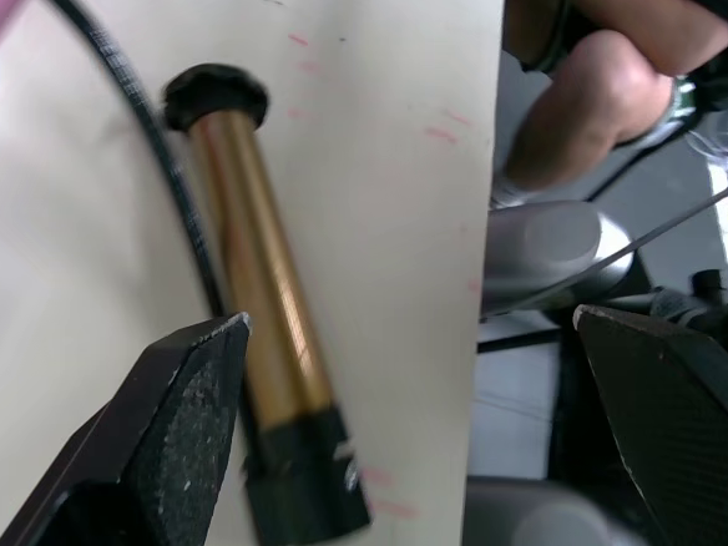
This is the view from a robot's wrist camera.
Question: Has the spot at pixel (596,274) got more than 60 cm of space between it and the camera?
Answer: No.

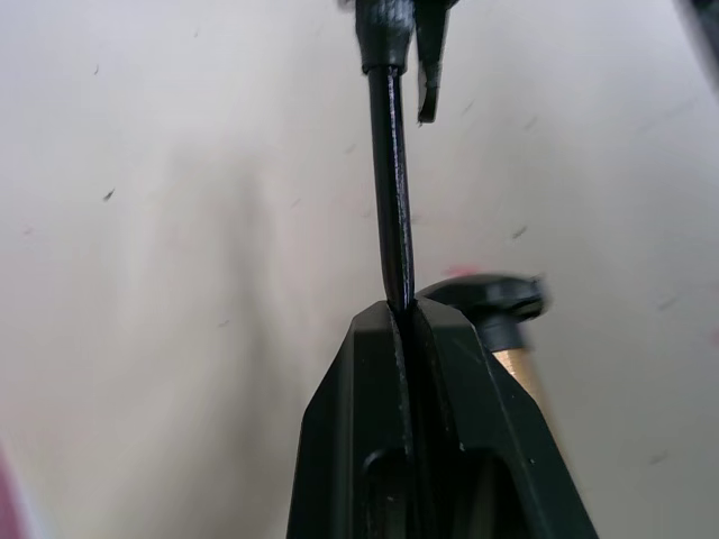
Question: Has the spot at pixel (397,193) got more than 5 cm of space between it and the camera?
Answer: Yes.

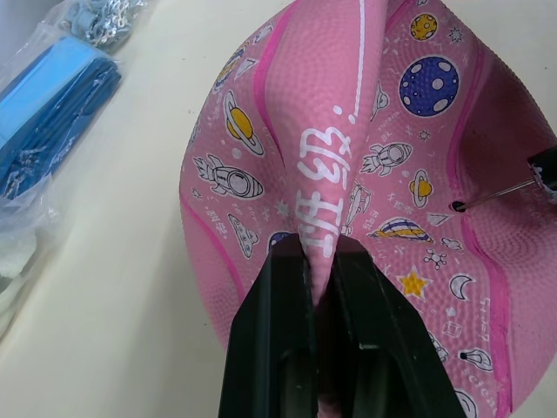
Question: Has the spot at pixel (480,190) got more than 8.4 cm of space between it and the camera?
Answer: Yes.

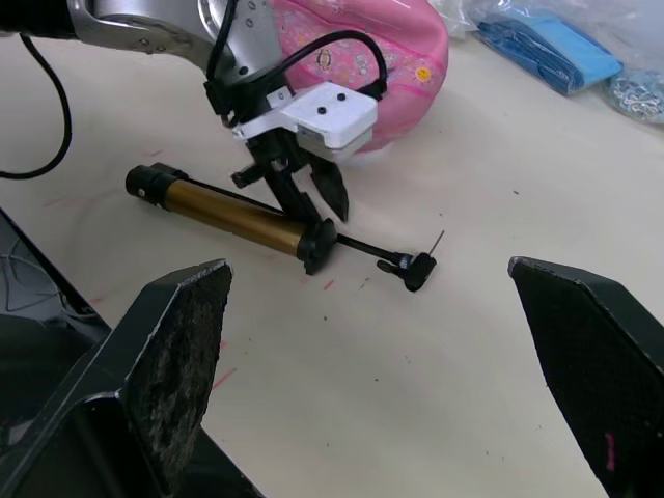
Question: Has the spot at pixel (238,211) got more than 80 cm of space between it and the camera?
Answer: No.

